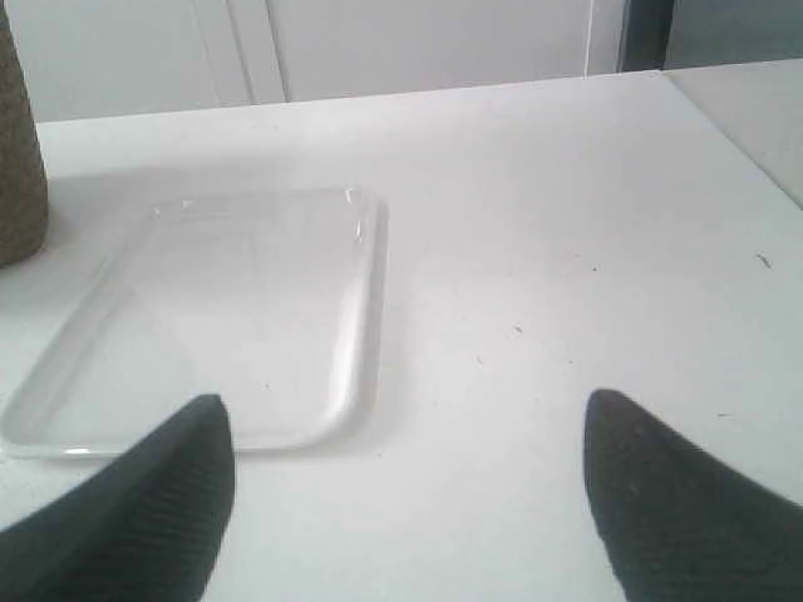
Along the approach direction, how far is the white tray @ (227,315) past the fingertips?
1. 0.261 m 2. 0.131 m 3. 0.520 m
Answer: 1.
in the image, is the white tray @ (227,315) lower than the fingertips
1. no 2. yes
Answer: 1.
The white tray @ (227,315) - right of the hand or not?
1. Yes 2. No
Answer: 2.
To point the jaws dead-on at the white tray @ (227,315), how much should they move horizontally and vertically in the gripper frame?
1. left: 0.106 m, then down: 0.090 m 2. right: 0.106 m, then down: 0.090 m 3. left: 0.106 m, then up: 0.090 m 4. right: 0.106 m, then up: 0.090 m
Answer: 1.
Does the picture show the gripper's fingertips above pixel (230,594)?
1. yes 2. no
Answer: 1.
